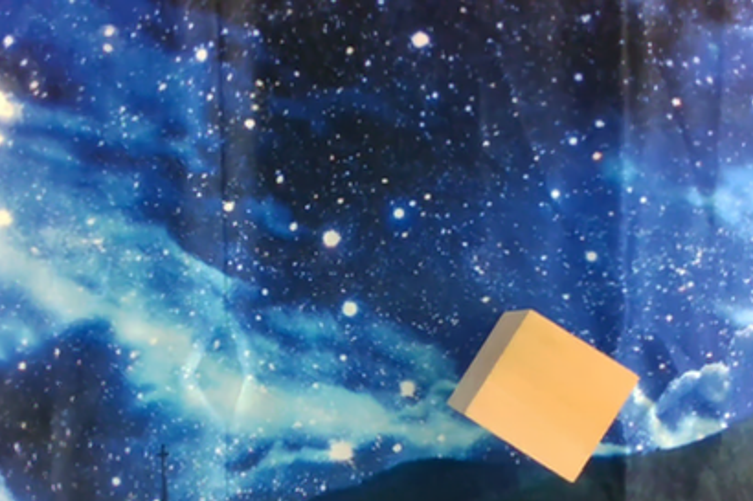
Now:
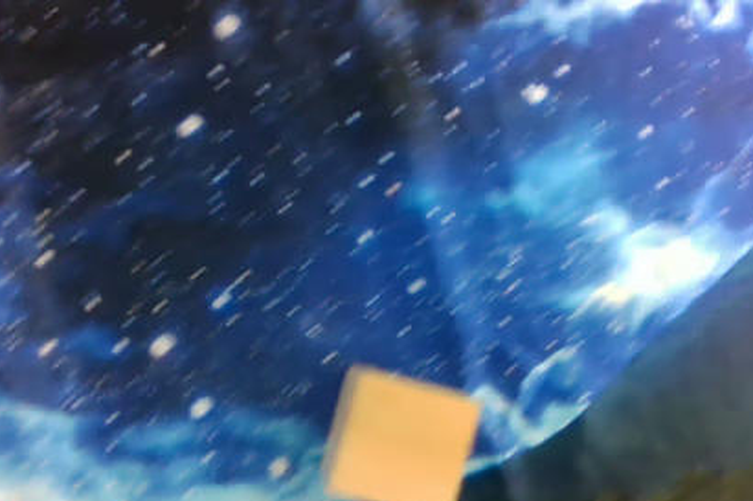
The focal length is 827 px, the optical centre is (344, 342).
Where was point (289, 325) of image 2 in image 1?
[459, 255]
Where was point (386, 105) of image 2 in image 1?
[614, 74]
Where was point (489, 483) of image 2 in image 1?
[609, 470]
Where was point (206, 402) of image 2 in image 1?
[357, 305]
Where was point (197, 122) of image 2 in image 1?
[425, 39]
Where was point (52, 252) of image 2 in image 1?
[257, 119]
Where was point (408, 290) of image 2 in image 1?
[585, 257]
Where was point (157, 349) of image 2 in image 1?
[326, 240]
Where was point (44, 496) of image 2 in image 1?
[185, 344]
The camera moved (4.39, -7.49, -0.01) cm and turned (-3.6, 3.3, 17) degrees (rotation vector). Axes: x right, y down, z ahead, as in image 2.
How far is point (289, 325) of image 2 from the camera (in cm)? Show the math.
Same point in image 1: (459, 255)
Lens distortion: small
Without the rotation = (459, 255) rotated by (3.6, -3.3, -17) degrees = (374, 180)
Disparity in y = 180 - 325 = -145 px
Pixels from centre = 180 - 342 = -162 px
Depth = (focal length × move down - pixels from centre × move ahead) / disparity = (827 × (-7.49) - (-162) × (-0.01)) / (-145) = (-6194.23 - 1.62) / (-145) = -6195.85 / (-145) = 42.7 cm
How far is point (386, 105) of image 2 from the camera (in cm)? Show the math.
Same point in image 1: (614, 74)
Lens distortion: small
Without the rotation = (614, 74) rotated by (3.6, -3.3, -17) degrees = (471, -41)
Disparity in y = -41 - 105 = -146 px
Pixels from centre = -41 - 342 = -383 px
Depth = (focal length × move down - pixels from centre × move ahead) / disparity = (827 × (-7.49) - (-383) × (-0.01)) / (-146) = (-6194.23 - 3.83) / (-146) = -6198.06 / (-146) = 42.5 cm
